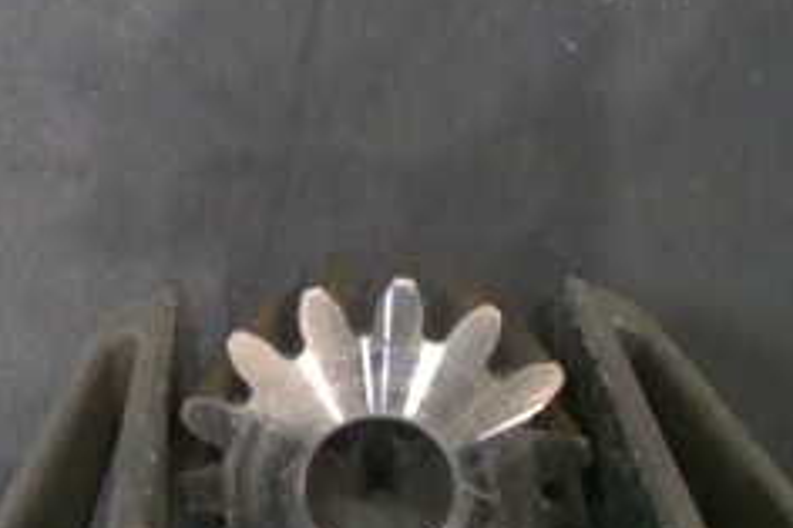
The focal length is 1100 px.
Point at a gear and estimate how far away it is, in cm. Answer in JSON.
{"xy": [374, 485], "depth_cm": 11.1}
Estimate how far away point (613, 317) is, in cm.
11.1
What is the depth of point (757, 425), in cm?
12.8
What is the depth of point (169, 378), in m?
0.110
